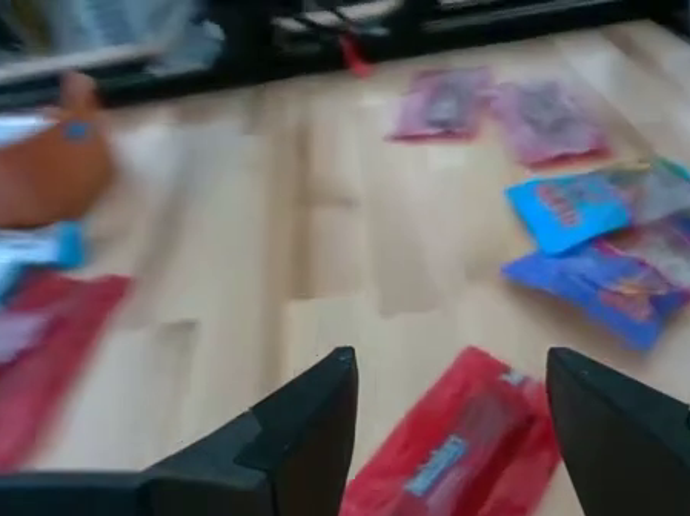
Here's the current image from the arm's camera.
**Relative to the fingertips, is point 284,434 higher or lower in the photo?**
In the photo, point 284,434 appears lower than the fingertips.

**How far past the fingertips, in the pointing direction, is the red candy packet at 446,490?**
Measured along the approach axis, the fingertips are short of the red candy packet at 446,490 by 3.4 centimetres.

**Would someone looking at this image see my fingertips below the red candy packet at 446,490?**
No.

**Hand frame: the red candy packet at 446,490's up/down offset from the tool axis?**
The end-effector-frame vertical offset from the gripper line to the red candy packet at 446,490 comes out to 6.5 centimetres down.

